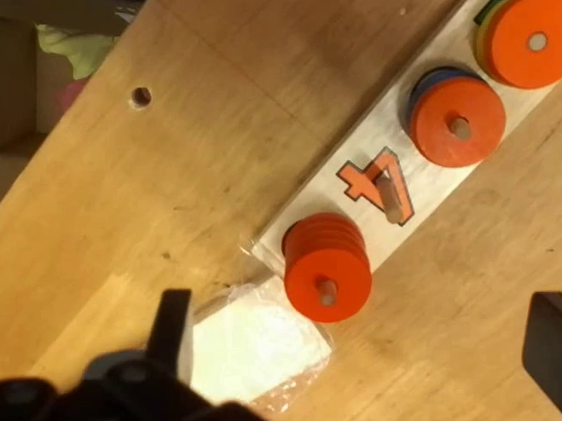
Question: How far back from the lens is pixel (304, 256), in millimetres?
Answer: 259 millimetres or so.

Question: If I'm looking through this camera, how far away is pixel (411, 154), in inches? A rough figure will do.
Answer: 11 inches or so.

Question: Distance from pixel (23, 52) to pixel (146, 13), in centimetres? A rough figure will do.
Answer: Straight line: 91 centimetres.

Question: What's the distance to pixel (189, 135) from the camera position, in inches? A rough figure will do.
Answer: About 12 inches from the camera.

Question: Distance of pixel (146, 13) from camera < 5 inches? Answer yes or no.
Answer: no

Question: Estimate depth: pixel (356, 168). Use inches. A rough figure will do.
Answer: Roughly 11 inches from the viewpoint.

